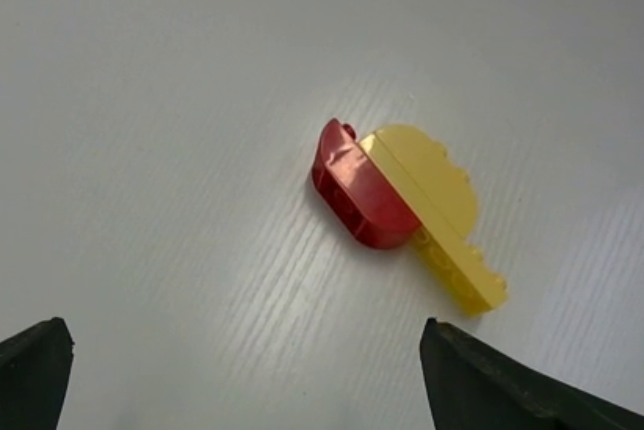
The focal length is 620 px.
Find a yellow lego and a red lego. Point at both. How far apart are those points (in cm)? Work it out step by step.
Yellow lego: pixel (441, 211), depth ≈ 27.1 cm
Red lego: pixel (356, 184), depth ≈ 27.2 cm
Gap across the image ≈ 3.9 cm
Depth gap = 27.2 - 27.1 = 0.1 cm
Distance = sqrt(gap across the image^2 + depth gap^2) = sqrt(3.9^2 + 0.1^2) = 3.9 cm
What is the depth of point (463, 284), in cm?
27.4
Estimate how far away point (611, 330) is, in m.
0.291
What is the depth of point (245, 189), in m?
0.303
